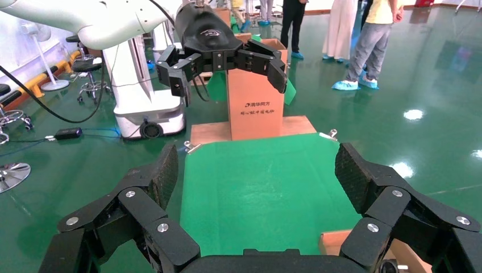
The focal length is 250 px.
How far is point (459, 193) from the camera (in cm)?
150.5
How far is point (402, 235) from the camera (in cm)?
9.8
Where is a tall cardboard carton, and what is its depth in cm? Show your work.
Position in the image: (256, 102)
Edges: (228, 105), (283, 101)
Size in the image = sqrt((283 - 228)^2 + (105 - 101)^2) = 55 px
True size: about 40.3 cm
Distance = focal length * true size / size in the image = 250 * 40.3 / 55 = 183.2 cm
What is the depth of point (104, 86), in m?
3.064
